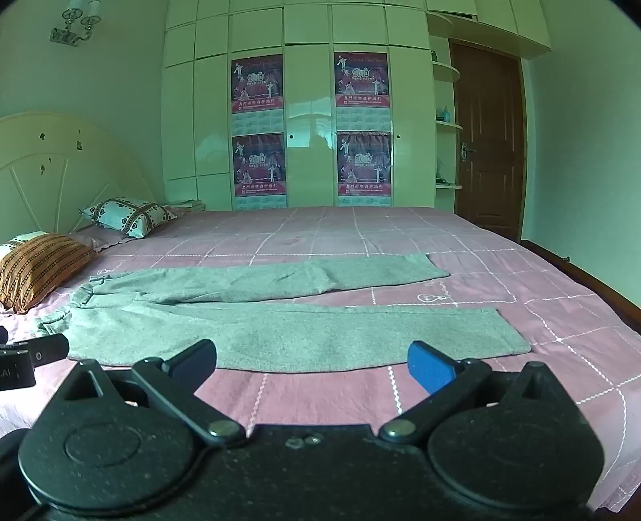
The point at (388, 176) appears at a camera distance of 204.9 cm.
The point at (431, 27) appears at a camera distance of 177.5 cm.
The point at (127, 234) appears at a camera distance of 108.0 cm.
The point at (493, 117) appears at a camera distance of 218.0 cm.
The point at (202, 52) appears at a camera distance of 170.9 cm.
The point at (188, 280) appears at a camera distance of 65.7 cm.
